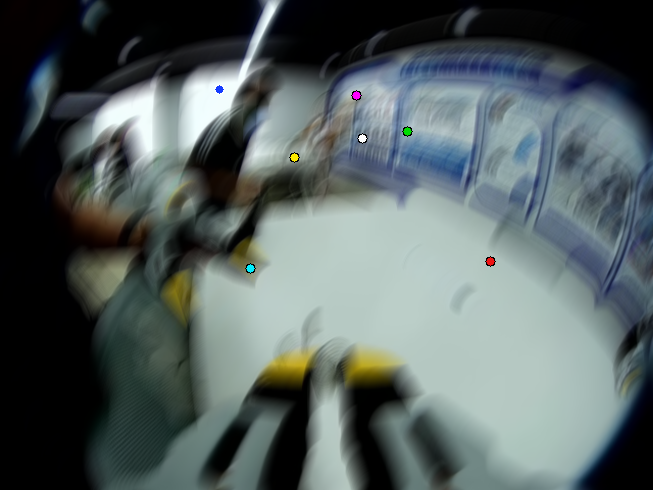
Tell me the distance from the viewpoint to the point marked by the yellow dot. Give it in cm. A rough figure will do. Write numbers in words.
two hundred forty-three centimetres

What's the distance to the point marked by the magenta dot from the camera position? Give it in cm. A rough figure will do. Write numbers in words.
three hundred twenty-one centimetres

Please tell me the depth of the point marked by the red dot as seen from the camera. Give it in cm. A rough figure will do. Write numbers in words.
sixty-three centimetres

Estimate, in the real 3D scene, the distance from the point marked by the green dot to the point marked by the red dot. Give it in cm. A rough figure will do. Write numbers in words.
two hundred fifty-three centimetres

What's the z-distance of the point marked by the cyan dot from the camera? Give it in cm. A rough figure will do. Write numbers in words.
twenty-six centimetres

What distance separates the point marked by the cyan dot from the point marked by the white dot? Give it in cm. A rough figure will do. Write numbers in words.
three hundred eighty-two centimetres

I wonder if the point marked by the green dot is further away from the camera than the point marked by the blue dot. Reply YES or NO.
NO

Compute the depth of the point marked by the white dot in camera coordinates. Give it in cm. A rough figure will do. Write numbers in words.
three hundred forty-two centimetres

